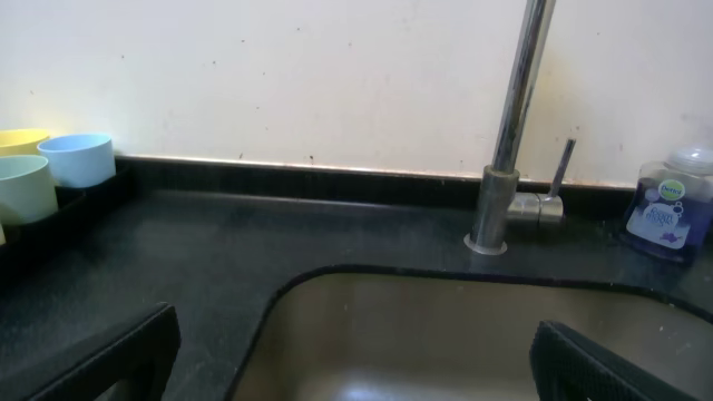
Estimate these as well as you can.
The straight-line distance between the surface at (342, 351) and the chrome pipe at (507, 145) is 26.1cm.
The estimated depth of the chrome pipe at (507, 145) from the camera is 34.8cm.
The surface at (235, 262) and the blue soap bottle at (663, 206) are 43.6cm apart.
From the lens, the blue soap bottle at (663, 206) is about 37.0cm away.
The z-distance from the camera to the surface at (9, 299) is 30.2cm.
